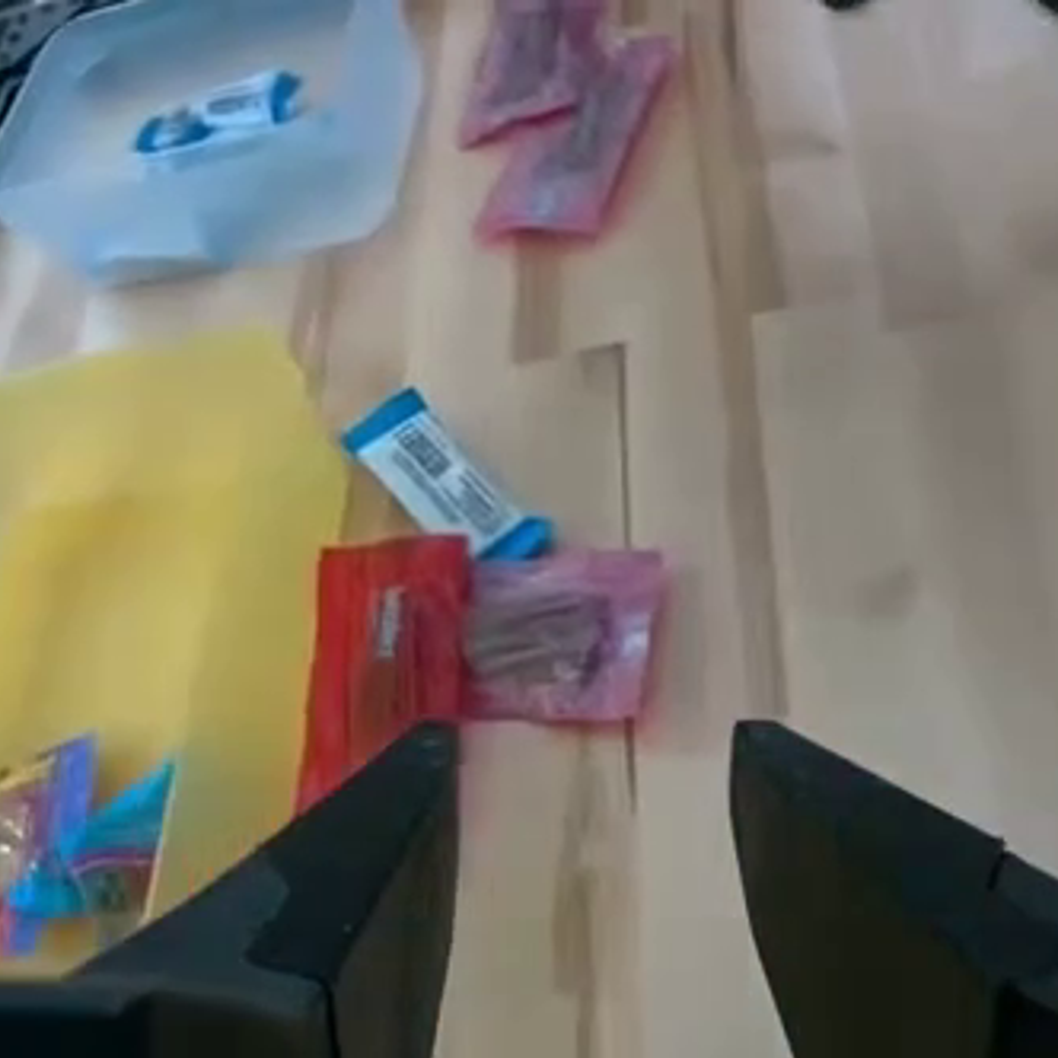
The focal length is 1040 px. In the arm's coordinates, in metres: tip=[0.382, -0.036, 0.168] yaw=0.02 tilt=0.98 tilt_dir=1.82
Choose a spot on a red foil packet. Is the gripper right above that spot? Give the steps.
Red foil packet: at (390, 587)
Spot straight below the gripper: (779, 1043)
Gap right in the picture ~ -0.099 m
Gap up in the picture ~ 0.137 m
Picture right, in the arm's axes = (cos(yaw), sin(yaw)) = (cos(0.02), sin(0.02)) = (1.000, 0.020)
Picture up, in the arm's axes = (-sin(yaw), cos(yaw)) = (-0.020, 1.000)
Move = gap right * picture right + gap up * picture up = -0.099 * (1.000, 0.020) + 0.137 * (-0.020, 1.000) = (-0.102, 0.135) m
Goal = tip + move = (0.382, -0.036) + (-0.102, 0.135) = (0.280, 0.099) m
Length of the move = sqrt((-0.102)**2 + 0.135**2) = 0.169 m
Lined up (within 0.02 m)? 0.169 >= 0.02, so no
